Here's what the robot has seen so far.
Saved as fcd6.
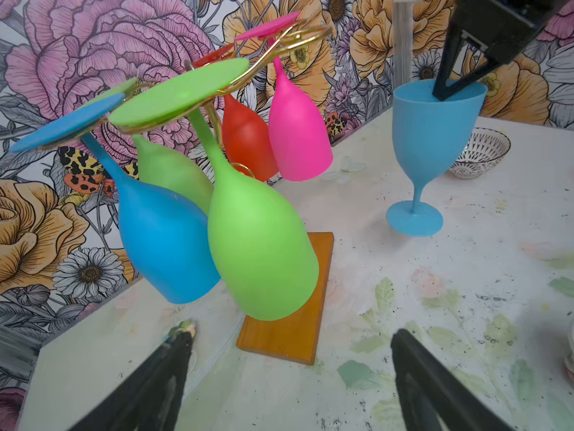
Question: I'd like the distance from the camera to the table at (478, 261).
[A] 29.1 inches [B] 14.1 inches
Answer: B

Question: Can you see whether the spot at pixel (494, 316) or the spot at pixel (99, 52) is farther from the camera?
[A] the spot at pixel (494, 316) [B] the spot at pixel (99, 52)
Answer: B

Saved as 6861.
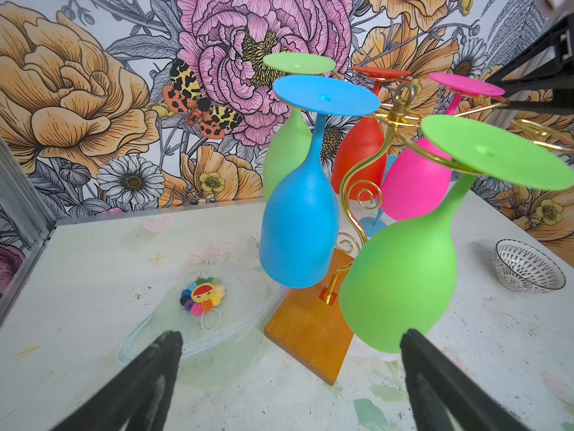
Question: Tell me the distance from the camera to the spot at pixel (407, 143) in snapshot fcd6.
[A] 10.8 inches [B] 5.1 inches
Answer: A

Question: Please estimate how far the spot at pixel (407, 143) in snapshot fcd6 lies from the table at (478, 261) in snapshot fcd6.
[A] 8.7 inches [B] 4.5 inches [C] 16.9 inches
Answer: A

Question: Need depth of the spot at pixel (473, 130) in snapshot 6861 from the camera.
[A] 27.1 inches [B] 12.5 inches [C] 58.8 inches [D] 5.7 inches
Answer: D

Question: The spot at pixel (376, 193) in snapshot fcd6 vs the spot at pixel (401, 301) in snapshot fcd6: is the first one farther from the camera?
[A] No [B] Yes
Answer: B

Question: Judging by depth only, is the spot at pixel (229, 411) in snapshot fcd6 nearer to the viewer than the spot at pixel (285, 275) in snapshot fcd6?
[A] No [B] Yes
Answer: A

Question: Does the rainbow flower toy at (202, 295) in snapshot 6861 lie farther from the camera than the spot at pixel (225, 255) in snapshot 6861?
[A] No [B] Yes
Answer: A

